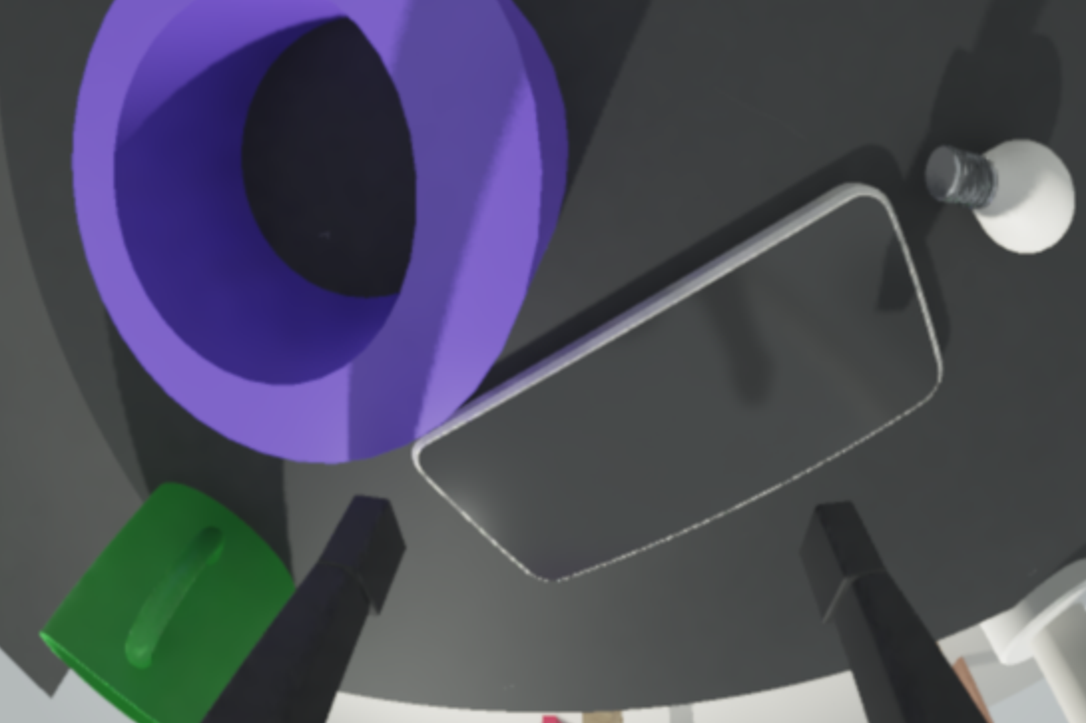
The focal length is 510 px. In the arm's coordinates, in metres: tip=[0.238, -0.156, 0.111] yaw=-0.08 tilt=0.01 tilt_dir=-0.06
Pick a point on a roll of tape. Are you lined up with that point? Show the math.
Roll of tape: at (196, 210)
Spot straight below the gripper: (603, 448)
Offset right in the image ≈ -0.103 m
Offset up in the image ≈ 0.074 m
Image right, in the arm's axes = (cos(yaw), sin(yaw)) = (cos(-0.08), sin(-0.08)) = (0.997, -0.080)
Image up, in the arm's axes = (-sin(yaw), cos(yaw)) = (0.080, 0.997)
Move = offset right × image right + offset up × image up = -0.103 × (0.997, -0.080) + 0.074 × (0.080, 0.997) = (-0.097, 0.082) m
Target = tip + move = (0.238, -0.156) + (-0.097, 0.082) = (0.141, -0.074) m
Distance to move = √((-0.097)² + 0.082²) = 0.127 m
Lined up (within 0.02 m)? 0.127 ≥ 0.02, so no
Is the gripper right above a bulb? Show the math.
Bulb: at (1007, 192)
Spot straight below the gripper: (603, 448)
Offset right in the image ≈ 0.097 m
Offset up in the image ≈ 0.080 m
Image right, in the arm's axes = (cos(yaw), sin(yaw)) = (cos(-0.08), sin(-0.08)) = (0.997, -0.080)
Image up, in the arm's axes = (-sin(yaw), cos(yaw)) = (0.080, 0.997)
Move = offset right × image right + offset up × image up = 0.097 × (0.997, -0.080) + 0.080 × (0.080, 0.997) = (0.103, 0.072) m
Target = tip + move = (0.238, -0.156) + (0.103, 0.072) = (0.341, -0.084) m
Distance to move = √(0.103² + 0.072²) = 0.126 m
Lined up (within 0.02 m)? 0.126 ≥ 0.02, so no
